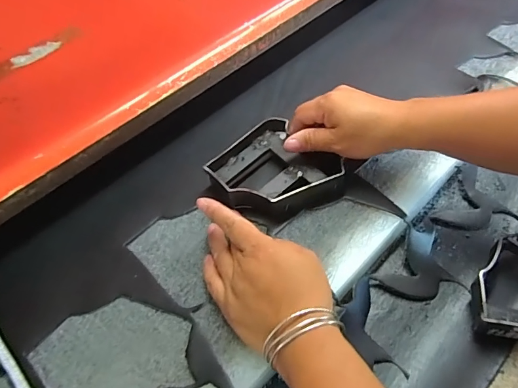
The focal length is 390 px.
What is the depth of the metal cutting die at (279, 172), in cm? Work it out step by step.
Edges: (203, 169), (345, 169)
Physical size ≈ 15.3 cm
Size in pixels = 345 − 203 = 142 px
Distance from the camera = focal length × physical size ÷ size in pixels = 390 × 15.3 ÷ 142 = 42.0 cm
